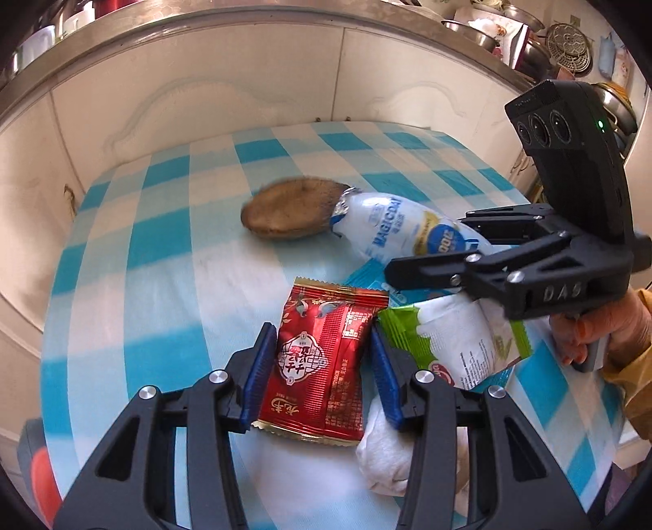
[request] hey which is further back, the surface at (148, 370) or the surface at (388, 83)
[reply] the surface at (388, 83)
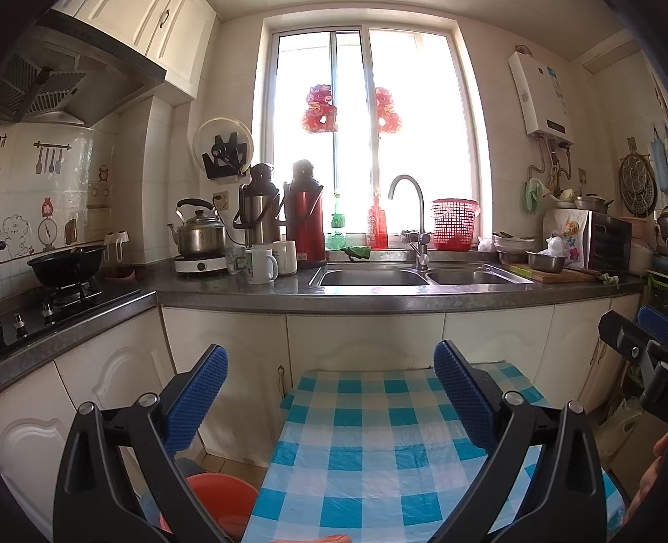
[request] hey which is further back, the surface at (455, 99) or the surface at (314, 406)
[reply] the surface at (455, 99)
